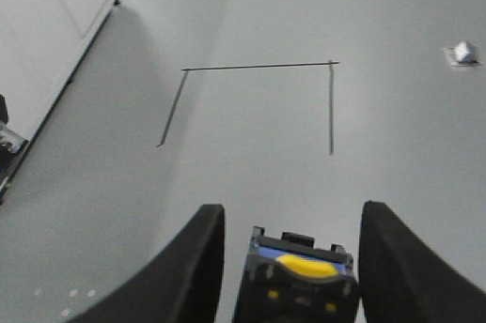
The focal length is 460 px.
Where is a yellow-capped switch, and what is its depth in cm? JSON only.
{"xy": [299, 287], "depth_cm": 11.2}
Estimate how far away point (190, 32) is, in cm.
216.3
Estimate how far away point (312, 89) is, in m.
1.78
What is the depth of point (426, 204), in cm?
136.6
